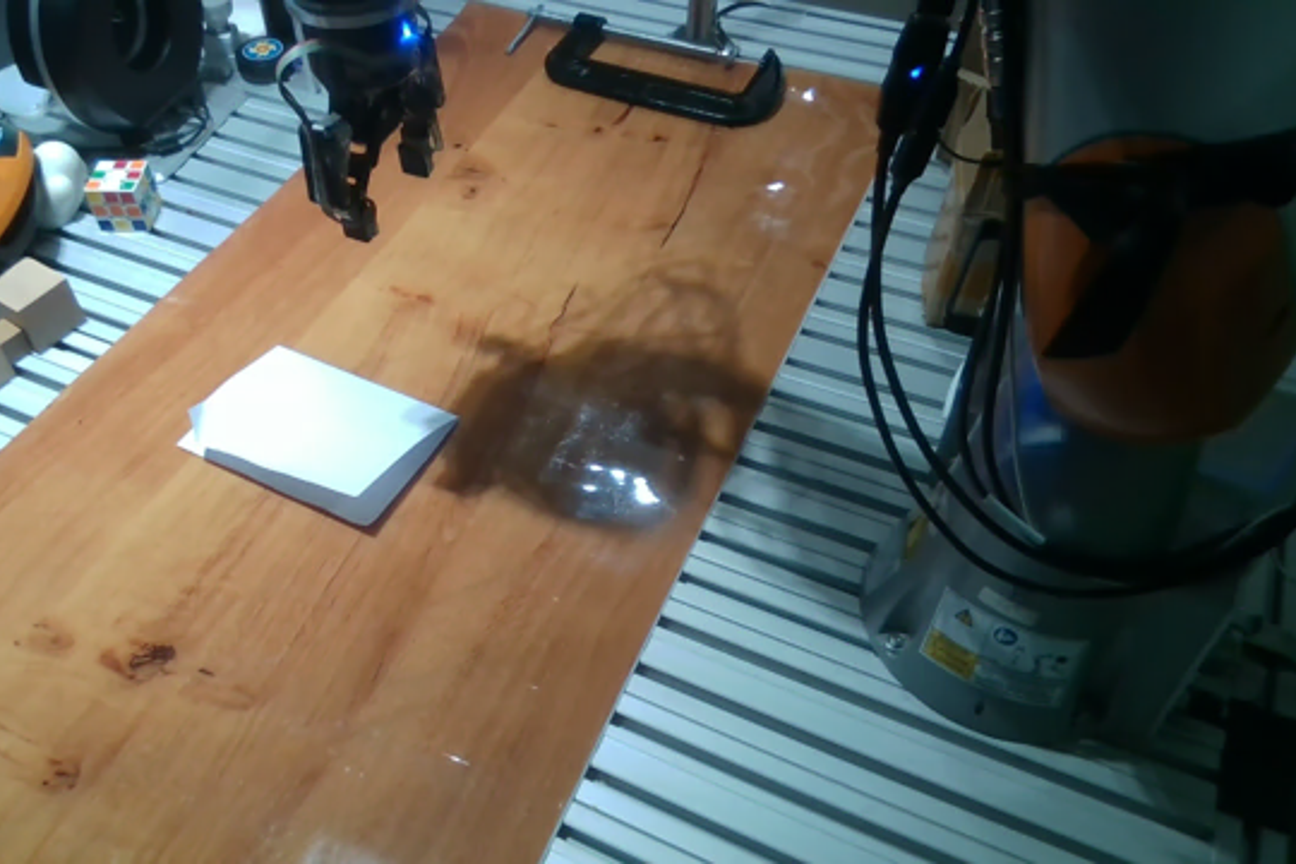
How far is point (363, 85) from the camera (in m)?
0.726
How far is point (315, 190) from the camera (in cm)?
76.1
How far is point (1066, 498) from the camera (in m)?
0.657
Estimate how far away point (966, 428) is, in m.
0.710
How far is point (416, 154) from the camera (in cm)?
85.5
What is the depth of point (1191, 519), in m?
0.652
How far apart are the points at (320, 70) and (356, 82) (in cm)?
2.6
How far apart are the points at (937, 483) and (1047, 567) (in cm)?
8.9
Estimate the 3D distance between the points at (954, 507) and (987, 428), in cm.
5.4
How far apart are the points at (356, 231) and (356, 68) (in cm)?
12.3
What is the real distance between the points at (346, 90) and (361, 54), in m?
0.029
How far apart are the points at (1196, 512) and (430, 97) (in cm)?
58.4
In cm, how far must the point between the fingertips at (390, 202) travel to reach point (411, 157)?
4.5
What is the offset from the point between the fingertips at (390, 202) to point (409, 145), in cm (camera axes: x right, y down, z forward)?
1.4, -4.6, 0.9
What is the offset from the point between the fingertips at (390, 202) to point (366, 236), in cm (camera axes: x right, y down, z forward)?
-1.3, 3.2, -3.6
